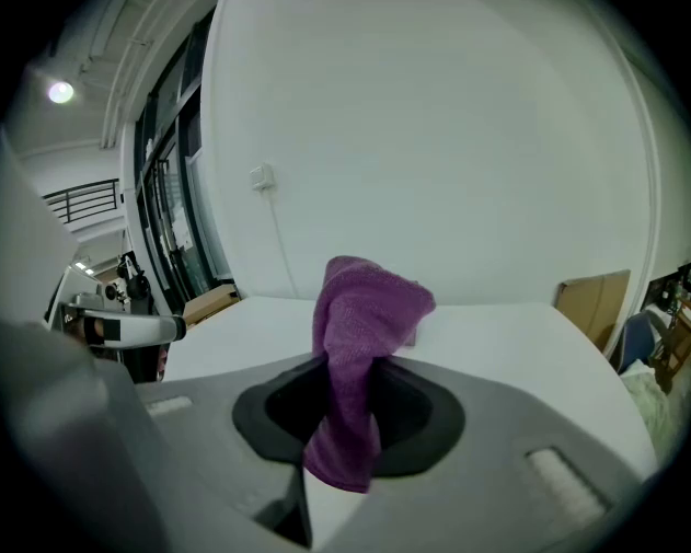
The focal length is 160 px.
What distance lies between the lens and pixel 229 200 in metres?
0.65

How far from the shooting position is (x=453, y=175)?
1.261ft

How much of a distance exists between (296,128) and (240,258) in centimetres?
63.5

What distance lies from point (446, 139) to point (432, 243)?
0.32 meters

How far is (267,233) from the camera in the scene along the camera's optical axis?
65.4 cm

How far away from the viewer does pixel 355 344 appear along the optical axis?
0.304ft

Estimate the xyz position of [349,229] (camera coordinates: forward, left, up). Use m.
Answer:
(0.542, -0.015, 0.158)

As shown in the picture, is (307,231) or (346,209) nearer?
(346,209)

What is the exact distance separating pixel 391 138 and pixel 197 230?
1.86 metres

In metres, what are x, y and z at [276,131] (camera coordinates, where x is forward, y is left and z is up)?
(0.478, 0.262, 0.547)

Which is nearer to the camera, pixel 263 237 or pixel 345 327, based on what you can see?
pixel 345 327

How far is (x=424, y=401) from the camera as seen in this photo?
55 mm

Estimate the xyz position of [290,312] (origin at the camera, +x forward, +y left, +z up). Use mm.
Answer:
(559, 192, -128)

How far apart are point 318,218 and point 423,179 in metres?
0.37

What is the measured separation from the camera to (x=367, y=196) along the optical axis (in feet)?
1.59

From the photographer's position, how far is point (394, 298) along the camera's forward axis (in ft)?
0.33

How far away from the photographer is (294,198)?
1.848ft

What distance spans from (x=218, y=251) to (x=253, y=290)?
1008mm

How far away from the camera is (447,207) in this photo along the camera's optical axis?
1.395ft

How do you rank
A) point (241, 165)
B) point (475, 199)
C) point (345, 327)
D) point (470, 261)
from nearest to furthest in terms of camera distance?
1. point (345, 327)
2. point (475, 199)
3. point (470, 261)
4. point (241, 165)

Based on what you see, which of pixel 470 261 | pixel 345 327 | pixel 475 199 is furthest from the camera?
pixel 470 261

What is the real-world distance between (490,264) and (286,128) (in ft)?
2.80

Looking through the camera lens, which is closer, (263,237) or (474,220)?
(474,220)
